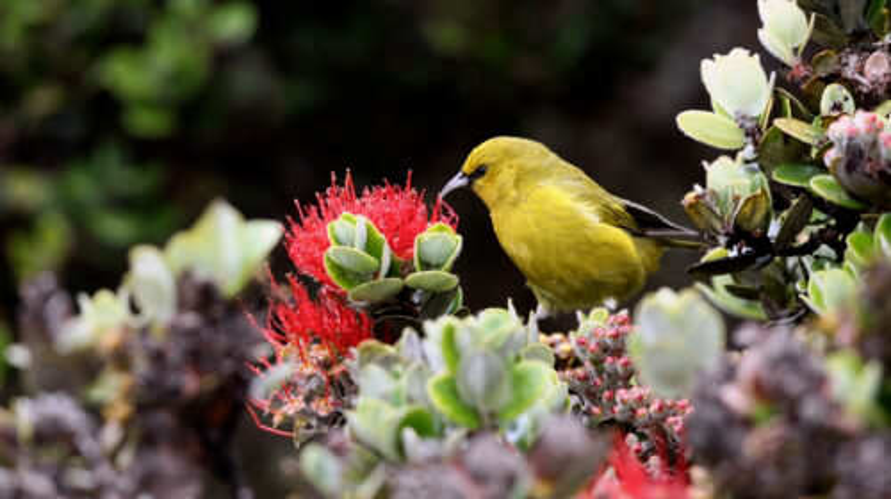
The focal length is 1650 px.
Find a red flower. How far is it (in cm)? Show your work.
Location: (369, 205)
Endpoints: (286, 239), (442, 202)
Size in the image = √((442 - 286)² + (239 - 202)²) = 160 px
Real size ≈ 5.7 cm
Depth = focal length × real size / size in the image = 1650 × 5.7 / 160 = 58.8 cm
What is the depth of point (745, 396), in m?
0.418
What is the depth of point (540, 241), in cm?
83.6
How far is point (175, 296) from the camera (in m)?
0.447
